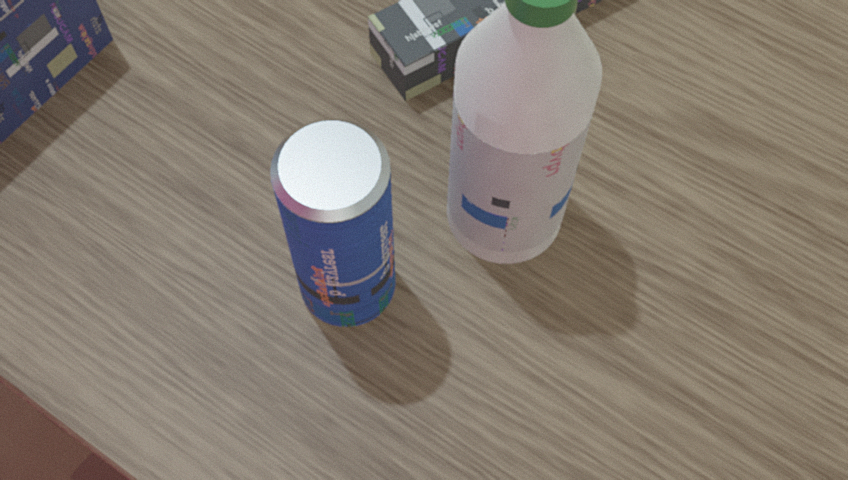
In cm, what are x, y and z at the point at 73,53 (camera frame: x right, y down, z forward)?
(-21.3, -11.3, 60.8)

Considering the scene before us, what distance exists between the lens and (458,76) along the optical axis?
452mm

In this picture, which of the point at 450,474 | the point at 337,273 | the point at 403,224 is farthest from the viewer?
the point at 403,224

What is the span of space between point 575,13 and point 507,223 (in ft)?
0.624

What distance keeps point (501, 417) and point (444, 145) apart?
0.169m

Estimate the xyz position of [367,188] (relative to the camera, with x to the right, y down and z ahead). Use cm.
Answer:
(-2.5, -2.2, 43.5)

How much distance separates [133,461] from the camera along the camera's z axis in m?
0.517

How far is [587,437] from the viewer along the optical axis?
0.524 metres

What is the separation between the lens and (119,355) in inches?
21.34

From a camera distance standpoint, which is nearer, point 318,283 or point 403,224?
point 318,283

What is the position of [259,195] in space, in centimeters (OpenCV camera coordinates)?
(-9.6, -2.6, 58.6)

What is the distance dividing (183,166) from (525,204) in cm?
21.5

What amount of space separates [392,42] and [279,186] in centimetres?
18.3

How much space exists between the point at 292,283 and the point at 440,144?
4.87 inches

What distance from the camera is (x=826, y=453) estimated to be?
0.521m

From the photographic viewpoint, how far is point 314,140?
44.6 cm

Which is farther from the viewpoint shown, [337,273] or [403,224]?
[403,224]

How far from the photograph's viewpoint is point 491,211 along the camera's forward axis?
0.515 m

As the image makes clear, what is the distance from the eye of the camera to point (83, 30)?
604mm

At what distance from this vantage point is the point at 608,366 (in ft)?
1.776

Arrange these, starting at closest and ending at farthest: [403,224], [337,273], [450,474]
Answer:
[337,273]
[450,474]
[403,224]

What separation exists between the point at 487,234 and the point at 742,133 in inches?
7.20

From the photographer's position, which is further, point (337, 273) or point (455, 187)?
point (455, 187)
